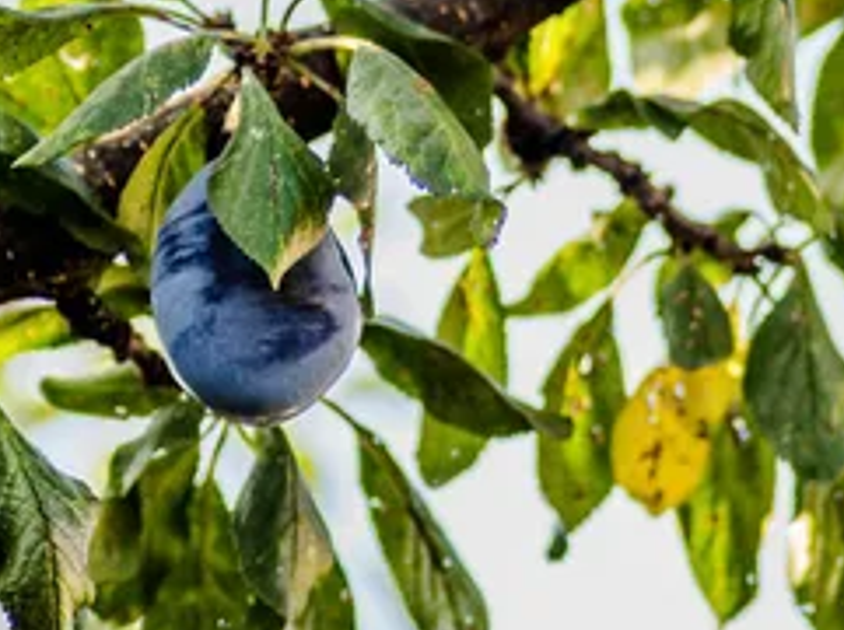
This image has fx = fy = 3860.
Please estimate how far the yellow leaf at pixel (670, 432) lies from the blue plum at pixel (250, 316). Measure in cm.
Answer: ~18.3 cm
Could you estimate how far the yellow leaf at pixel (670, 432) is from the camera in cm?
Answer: ~76.8 cm
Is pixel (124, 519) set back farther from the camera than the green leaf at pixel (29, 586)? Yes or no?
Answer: yes
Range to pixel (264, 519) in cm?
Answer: ~67.5 cm
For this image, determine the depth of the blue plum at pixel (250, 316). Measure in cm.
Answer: ~60.1 cm
